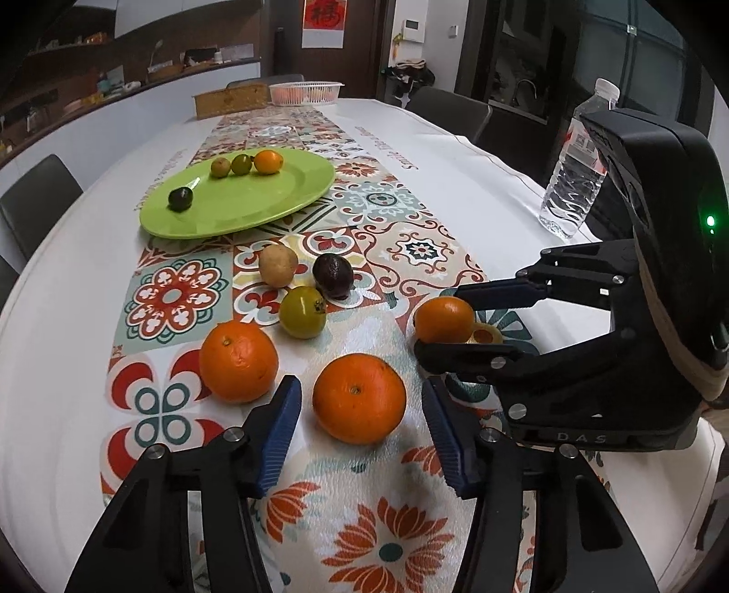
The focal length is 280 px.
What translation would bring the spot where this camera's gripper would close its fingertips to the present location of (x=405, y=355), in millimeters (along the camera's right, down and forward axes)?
(26, -9, 28)

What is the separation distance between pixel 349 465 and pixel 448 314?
0.304 ft

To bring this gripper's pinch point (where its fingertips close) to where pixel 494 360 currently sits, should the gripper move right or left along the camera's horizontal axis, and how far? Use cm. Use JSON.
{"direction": "right", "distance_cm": 6.1}

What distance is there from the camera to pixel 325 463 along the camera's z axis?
0.378 ft

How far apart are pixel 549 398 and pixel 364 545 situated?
0.098 m

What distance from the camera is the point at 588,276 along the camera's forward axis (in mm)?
111

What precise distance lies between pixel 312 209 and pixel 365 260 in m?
0.090

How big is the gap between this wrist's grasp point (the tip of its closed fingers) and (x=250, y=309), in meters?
0.089

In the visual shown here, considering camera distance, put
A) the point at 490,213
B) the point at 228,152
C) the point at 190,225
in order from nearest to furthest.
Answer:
the point at 190,225 < the point at 490,213 < the point at 228,152

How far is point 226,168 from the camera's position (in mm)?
283

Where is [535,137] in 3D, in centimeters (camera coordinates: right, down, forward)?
(152.8, -151.0, 175.7)

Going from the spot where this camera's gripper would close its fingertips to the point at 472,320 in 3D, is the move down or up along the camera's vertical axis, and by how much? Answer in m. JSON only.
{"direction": "up", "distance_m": 0.028}

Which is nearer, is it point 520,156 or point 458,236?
point 458,236

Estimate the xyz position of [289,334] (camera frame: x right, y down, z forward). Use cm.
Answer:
(-4.0, 1.3, 15.0)

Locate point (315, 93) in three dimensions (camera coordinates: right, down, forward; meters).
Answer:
(-0.149, -0.695, 0.697)

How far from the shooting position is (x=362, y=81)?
1780 millimetres

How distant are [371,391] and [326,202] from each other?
0.708 feet

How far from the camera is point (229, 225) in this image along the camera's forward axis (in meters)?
0.201

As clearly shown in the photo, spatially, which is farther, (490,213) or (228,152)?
(228,152)

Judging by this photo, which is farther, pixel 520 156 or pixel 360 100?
pixel 520 156

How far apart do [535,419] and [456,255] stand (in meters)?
0.171

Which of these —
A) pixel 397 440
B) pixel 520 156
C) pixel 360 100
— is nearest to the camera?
pixel 397 440

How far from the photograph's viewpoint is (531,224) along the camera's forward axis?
0.963ft

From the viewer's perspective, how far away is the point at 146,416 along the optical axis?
114mm

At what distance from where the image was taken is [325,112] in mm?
638

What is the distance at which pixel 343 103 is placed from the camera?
31.18 inches

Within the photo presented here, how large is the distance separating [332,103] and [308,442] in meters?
1.019
